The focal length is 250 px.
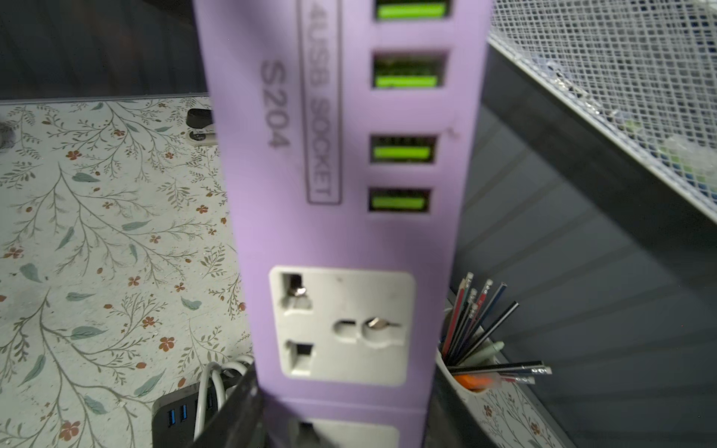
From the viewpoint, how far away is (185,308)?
0.34m

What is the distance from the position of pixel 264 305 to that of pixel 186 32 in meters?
0.69

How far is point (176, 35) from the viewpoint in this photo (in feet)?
1.74

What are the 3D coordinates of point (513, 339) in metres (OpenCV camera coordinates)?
(0.311, 0.209, 0.470)

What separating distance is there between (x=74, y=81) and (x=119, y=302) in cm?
45.7

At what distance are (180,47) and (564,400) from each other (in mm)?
987

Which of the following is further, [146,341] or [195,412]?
[146,341]

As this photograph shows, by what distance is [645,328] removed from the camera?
1.082 ft

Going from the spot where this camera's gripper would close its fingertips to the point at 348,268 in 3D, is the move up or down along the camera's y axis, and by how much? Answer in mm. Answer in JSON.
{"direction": "up", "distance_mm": 41}

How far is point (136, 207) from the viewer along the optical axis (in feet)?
1.27

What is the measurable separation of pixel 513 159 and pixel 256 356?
44.0cm

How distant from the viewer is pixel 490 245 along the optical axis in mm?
450

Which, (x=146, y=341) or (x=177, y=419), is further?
(x=146, y=341)

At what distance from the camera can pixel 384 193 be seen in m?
0.05

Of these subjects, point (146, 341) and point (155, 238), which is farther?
point (155, 238)

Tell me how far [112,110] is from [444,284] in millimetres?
653

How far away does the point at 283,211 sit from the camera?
0.05m

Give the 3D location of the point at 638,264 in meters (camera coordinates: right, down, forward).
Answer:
(0.368, 0.053, 0.317)

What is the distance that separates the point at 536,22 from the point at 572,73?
0.06 metres

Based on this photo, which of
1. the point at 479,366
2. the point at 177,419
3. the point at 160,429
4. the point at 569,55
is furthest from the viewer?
the point at 569,55

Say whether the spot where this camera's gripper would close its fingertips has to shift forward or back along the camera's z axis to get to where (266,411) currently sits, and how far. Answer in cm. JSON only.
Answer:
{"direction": "back", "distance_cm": 2.3}

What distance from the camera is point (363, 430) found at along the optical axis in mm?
72

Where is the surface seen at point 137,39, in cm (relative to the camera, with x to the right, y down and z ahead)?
(-41.7, -33.5, 49.8)

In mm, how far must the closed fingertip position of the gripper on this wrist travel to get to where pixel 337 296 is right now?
50

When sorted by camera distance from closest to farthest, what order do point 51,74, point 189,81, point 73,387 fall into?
point 73,387, point 51,74, point 189,81

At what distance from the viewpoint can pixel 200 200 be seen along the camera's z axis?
0.43 m

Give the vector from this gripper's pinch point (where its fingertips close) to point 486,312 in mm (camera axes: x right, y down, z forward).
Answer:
(181, 62, 232)
